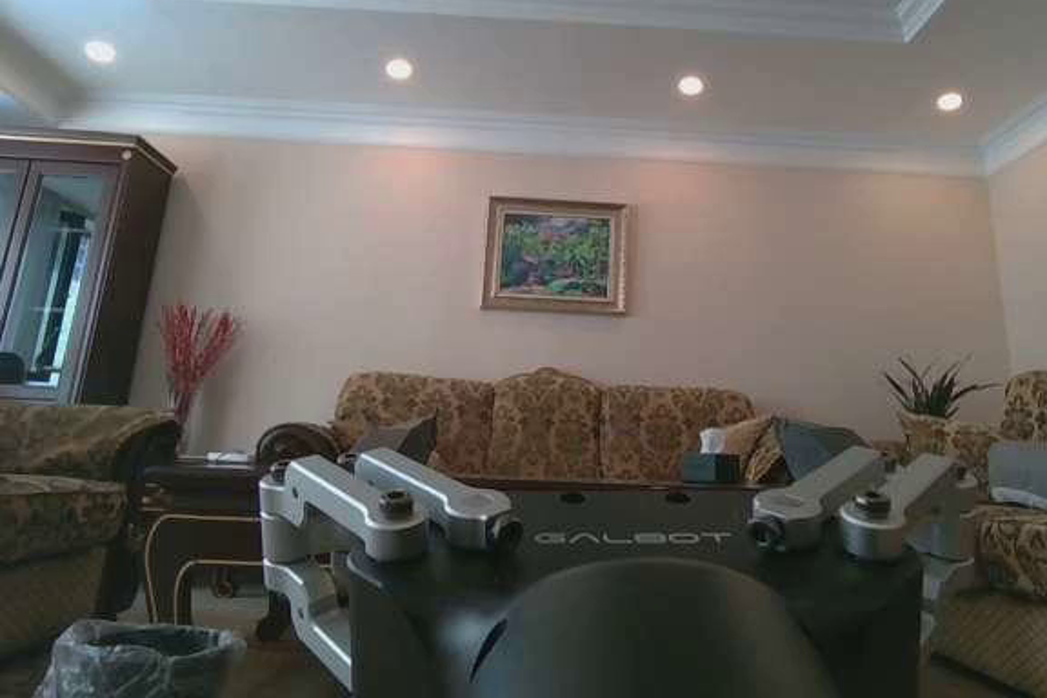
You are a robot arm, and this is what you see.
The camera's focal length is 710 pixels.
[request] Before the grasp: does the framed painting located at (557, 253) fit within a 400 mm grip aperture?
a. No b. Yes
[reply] a.
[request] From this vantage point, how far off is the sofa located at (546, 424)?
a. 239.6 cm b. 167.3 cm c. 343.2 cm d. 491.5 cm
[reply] c.
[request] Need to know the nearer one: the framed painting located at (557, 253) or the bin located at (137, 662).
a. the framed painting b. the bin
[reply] b.
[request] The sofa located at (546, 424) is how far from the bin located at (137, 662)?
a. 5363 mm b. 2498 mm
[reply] b.
